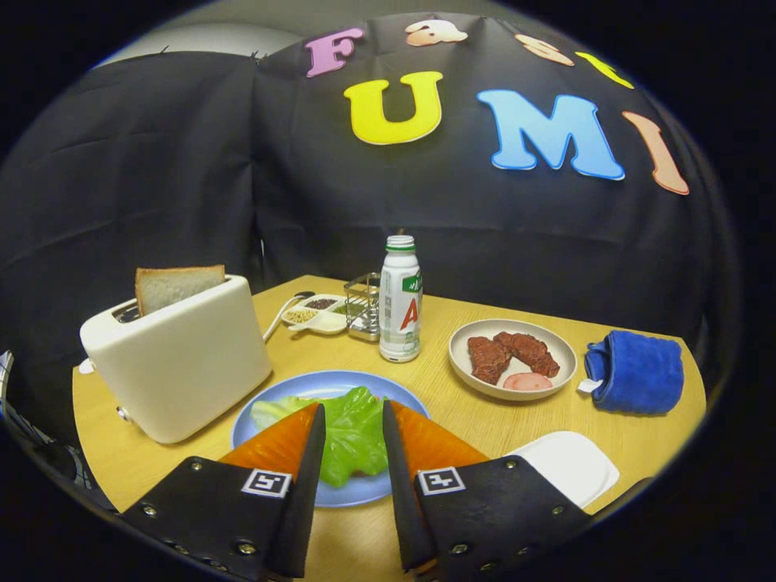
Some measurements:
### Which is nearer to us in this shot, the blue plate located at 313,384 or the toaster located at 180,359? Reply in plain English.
The toaster sits closer.

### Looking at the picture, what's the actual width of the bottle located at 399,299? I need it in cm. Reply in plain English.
Probably around 5.9 cm.

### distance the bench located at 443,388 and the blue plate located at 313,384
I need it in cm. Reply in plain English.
Around 17.2 cm.

